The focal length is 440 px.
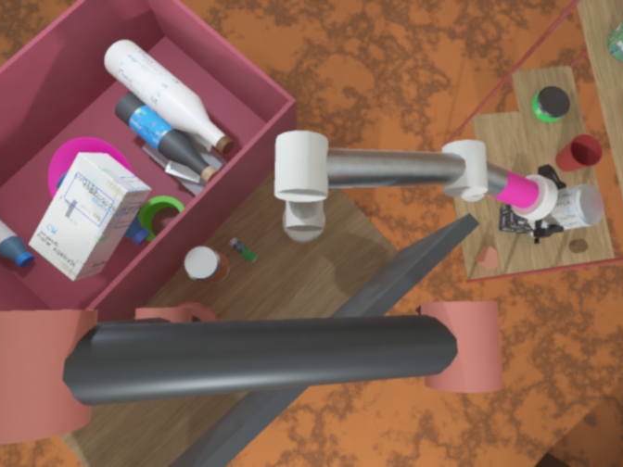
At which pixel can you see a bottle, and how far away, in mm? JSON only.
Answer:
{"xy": [163, 93], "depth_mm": 815}

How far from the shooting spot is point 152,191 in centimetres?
95.6

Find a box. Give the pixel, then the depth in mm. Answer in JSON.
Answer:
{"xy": [89, 215], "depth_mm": 700}

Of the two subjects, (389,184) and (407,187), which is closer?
(389,184)

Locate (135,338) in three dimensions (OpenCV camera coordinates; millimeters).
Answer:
(-149, 89, 380)

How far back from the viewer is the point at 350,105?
5.497 feet

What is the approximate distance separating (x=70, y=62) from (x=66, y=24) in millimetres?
84

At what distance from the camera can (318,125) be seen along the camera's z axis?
1.66 m

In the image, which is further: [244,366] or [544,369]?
[544,369]

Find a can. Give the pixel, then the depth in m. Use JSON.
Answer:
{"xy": [575, 208], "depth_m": 0.727}

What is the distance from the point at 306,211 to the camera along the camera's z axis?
72.1cm

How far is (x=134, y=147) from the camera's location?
0.97 meters

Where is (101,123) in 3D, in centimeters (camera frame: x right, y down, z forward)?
(-45.5, -23.9, 97.7)

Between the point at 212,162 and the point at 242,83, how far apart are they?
16.8 centimetres

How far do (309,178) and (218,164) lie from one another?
1.349ft

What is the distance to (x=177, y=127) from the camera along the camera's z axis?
83.5 cm

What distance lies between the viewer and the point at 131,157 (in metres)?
0.97

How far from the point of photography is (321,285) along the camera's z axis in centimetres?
93.6
